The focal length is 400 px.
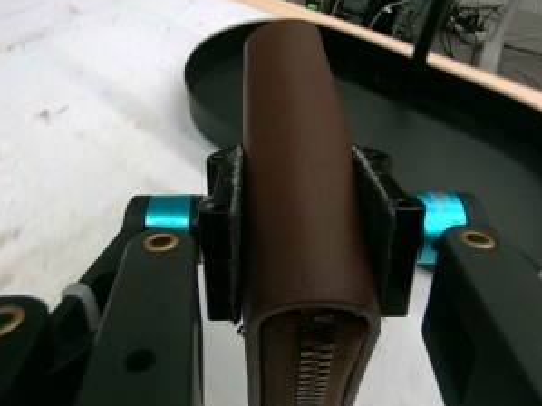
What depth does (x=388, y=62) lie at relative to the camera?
1.053ft

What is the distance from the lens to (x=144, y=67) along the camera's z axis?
341 millimetres

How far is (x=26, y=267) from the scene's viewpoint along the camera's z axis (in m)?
0.211

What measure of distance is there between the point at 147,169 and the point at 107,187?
0.028m

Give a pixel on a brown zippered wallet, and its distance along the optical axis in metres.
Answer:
(301, 174), 0.095 metres

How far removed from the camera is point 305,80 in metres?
0.125

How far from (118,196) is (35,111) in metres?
0.120

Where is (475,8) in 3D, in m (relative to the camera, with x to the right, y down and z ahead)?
(0.946, -0.901, 1.819)

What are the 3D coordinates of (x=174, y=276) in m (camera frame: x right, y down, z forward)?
(-0.016, 0.012, 0.065)

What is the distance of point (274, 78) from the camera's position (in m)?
0.127

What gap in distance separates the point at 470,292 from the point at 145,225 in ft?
0.209

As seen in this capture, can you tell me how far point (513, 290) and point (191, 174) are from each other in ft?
0.722

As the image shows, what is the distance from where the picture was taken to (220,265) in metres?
0.080

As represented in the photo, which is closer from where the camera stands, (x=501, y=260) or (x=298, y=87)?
(x=501, y=260)

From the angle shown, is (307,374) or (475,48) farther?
(475,48)

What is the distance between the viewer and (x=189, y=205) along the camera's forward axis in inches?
3.49

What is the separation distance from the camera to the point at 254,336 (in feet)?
0.272

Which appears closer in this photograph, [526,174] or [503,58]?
[526,174]
